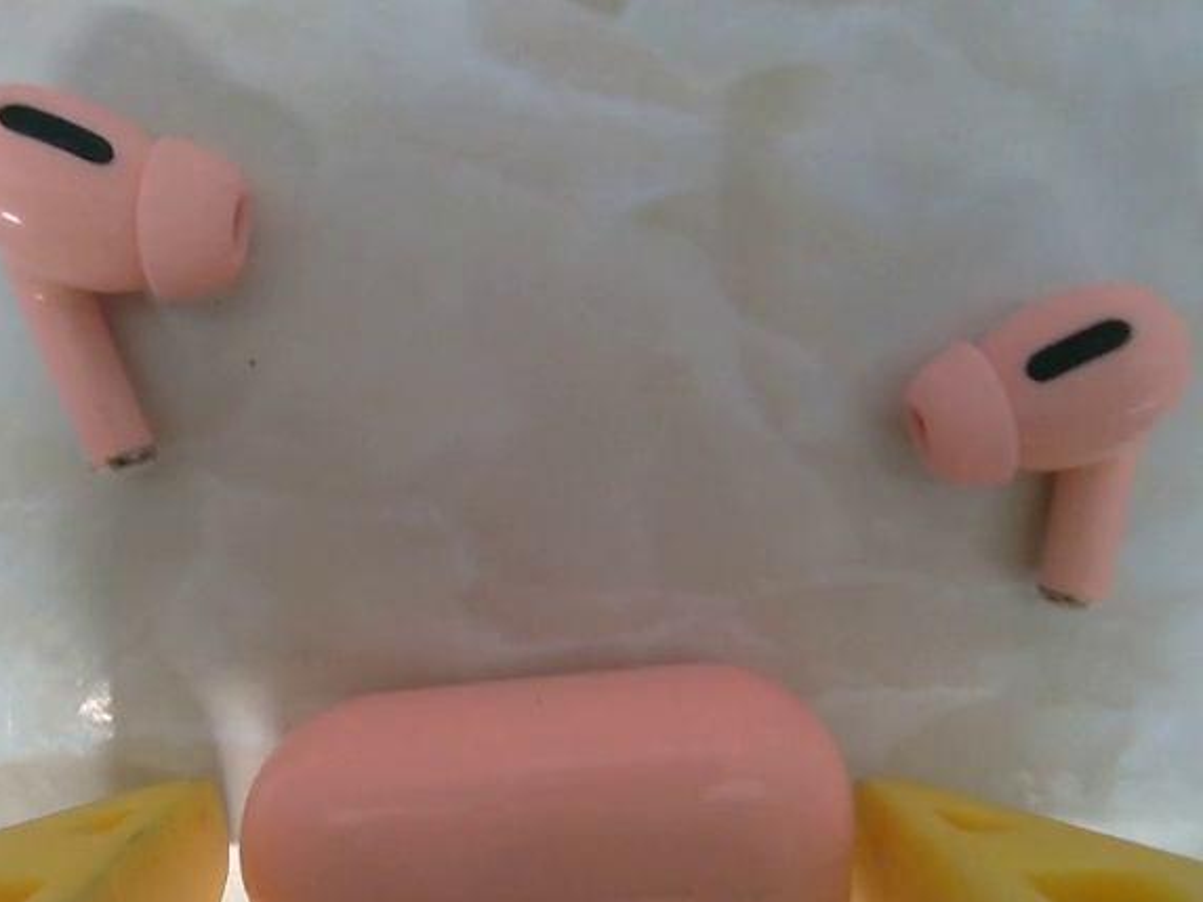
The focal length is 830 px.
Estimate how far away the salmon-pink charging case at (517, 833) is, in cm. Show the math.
Actual span ≈ 5.7 cm
Endpoints: (242, 833), (850, 833)
Span in the image = 850 - 242 = 608 px
Distance = focal length · actual span / span in the image = 830 · 5.7 / 608 = 7.8 cm
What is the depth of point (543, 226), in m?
0.076
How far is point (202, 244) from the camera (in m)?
0.069
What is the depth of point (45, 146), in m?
0.061
